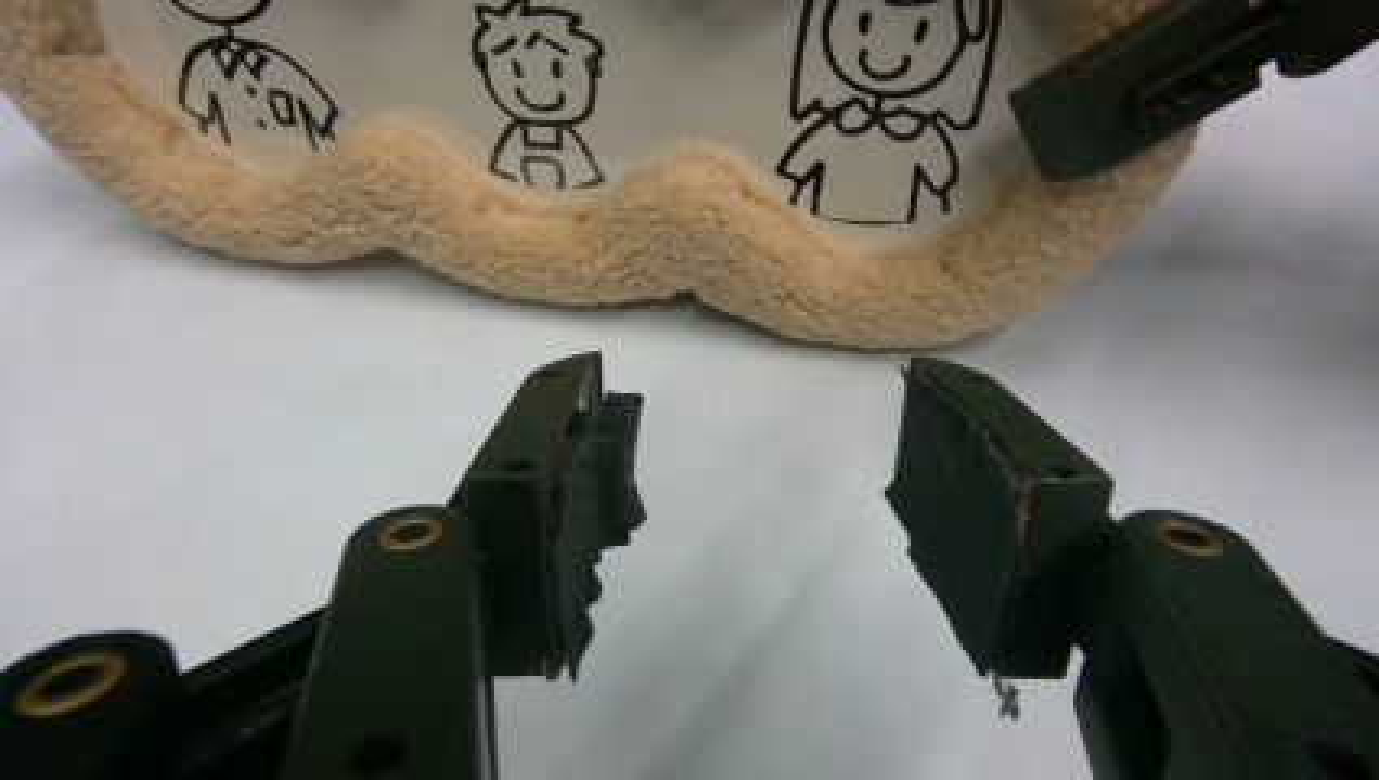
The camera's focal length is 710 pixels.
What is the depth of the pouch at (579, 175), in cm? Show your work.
Physical size: about 28.1 cm
Opposite edges: (92, 175), (1172, 175)
Apparent size = 1172 - 92 = 1080 px
Distance = focal length * physical size / apparent size = 710 * 28.1 / 1080 = 18.5 cm
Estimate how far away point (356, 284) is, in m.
0.211
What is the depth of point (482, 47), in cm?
17.8
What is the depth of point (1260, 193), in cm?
24.9
